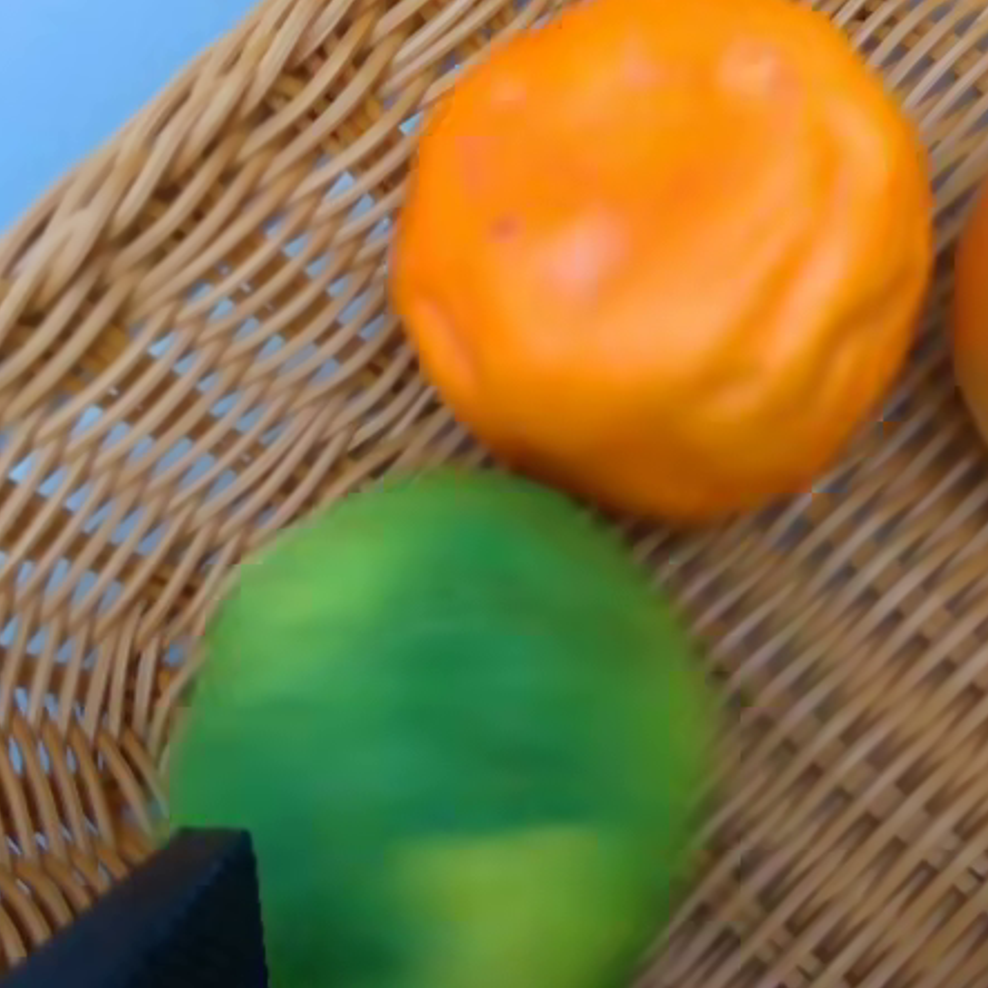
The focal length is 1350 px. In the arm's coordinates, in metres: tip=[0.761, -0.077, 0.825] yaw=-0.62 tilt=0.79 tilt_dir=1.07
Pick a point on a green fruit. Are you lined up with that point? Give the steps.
Green fruit: at (442, 763)
Spot straight below the gripper: (665, 890)
Gap right in the image ~ -0.021 m
Gap up in the image ~ 0.011 m
Image right, in the arm's axes = (cos(yaw), sin(yaw)) = (cos(-0.62), sin(-0.62)) = (0.814, -0.581)
Image up, in the arm's axes = (-sin(yaw), cos(yaw)) = (0.581, 0.814)
Move = gap right * image right + gap up * image up = -0.021 * (0.814, -0.581) + 0.011 * (0.581, 0.814) = (-0.011, 0.021) m
Target = tip + move = (0.761, -0.077) + (-0.011, 0.021) = (0.750, -0.056) m
Distance to move = sqrt((-0.011)**2 + 0.021**2) = 0.024 m
Lined up (within 0.02 m)? 0.024 >= 0.02, so no
